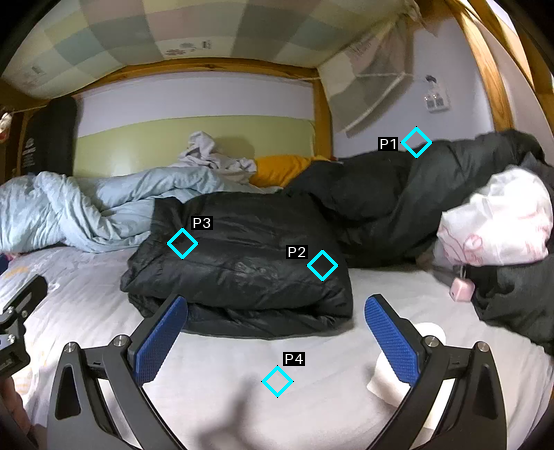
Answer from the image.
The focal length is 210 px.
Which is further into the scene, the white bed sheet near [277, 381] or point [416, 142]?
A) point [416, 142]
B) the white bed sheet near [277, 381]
A
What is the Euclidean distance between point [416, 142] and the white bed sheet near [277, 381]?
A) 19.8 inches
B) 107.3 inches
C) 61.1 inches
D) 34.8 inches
D
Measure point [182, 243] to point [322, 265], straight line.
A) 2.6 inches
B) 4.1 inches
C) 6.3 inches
C
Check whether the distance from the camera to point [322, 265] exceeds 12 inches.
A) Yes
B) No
B
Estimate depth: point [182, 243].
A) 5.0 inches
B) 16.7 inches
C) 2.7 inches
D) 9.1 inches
D
